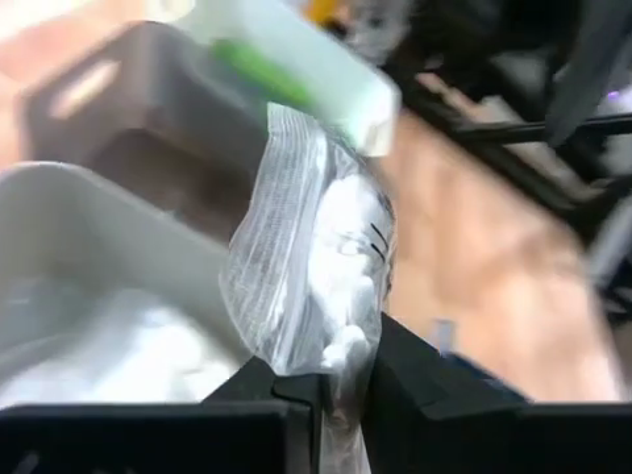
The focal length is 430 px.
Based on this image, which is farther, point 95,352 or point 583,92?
point 95,352

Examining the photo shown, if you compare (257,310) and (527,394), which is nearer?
(257,310)

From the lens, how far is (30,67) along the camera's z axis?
11.52 inches

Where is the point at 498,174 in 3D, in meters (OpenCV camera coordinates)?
(0.266, -0.091, 0.636)

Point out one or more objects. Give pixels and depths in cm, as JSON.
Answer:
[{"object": "white bin", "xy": [29, 250], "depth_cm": 18.9}]

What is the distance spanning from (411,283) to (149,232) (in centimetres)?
25.8

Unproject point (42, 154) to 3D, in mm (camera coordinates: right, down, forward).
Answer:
(-136, -41, 204)

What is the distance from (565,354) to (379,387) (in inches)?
18.50

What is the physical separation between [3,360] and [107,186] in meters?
0.097

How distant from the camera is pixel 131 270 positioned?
0.692ft

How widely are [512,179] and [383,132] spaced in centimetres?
36.1

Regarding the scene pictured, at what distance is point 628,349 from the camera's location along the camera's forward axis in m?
1.258

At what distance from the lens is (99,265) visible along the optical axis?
212 mm

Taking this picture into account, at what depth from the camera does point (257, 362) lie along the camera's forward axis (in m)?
0.070

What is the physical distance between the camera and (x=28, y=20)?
0.316 m

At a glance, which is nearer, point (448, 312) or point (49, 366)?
point (49, 366)

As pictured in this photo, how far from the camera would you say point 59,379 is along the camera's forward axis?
7.64 inches

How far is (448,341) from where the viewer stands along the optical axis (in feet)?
1.216
